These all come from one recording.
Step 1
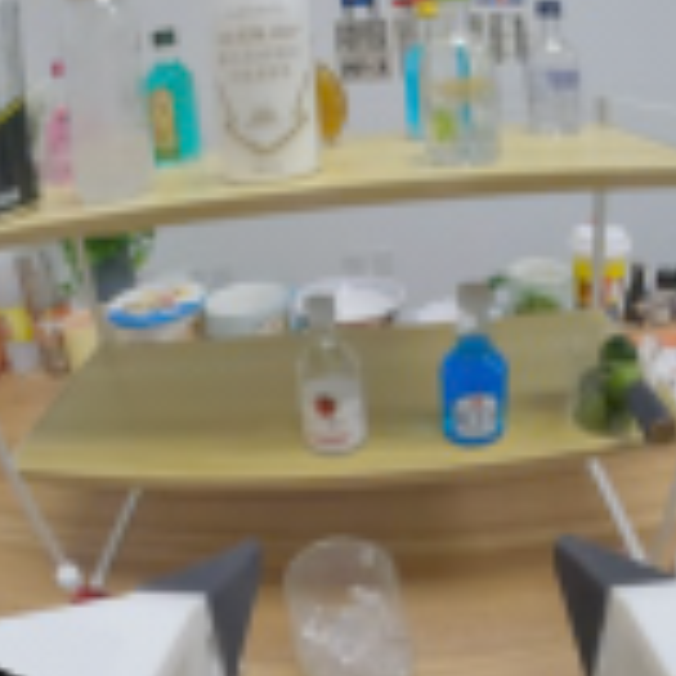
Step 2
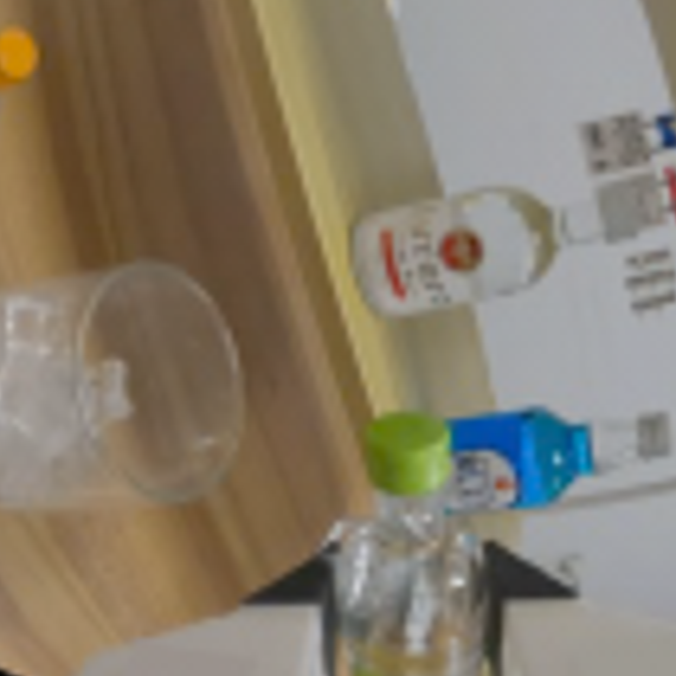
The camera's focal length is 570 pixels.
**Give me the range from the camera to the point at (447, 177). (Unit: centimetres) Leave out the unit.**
191.6

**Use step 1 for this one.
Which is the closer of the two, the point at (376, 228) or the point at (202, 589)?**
point at (202, 589)

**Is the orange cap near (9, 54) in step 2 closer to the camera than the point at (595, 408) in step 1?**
yes

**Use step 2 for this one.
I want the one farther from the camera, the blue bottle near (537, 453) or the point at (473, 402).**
point at (473, 402)

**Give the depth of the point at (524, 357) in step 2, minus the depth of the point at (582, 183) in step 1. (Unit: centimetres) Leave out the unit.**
179.1

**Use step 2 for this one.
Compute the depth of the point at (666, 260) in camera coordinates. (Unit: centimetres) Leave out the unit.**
173.2

